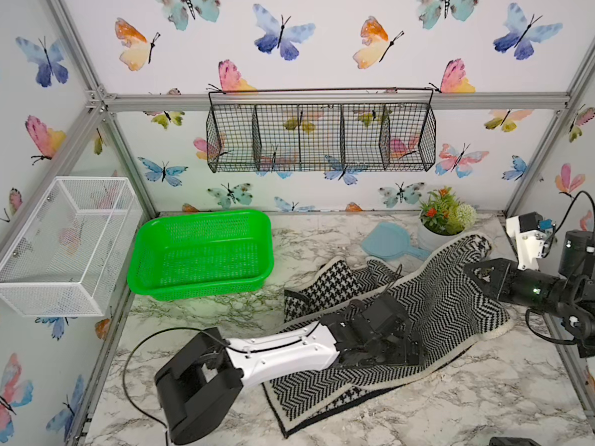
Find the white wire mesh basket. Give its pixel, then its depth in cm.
(82, 232), 92.2 cm
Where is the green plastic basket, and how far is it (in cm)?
(178, 256), 112.3 cm
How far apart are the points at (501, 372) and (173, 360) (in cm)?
76.9
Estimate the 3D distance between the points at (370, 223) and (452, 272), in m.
0.428
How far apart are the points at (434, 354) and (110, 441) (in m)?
0.729
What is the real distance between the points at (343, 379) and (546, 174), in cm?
83.6
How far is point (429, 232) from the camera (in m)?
1.034
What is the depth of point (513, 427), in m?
0.825
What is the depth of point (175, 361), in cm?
49.5
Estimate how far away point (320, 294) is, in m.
1.012
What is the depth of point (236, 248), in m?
1.140
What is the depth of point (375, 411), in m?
0.843
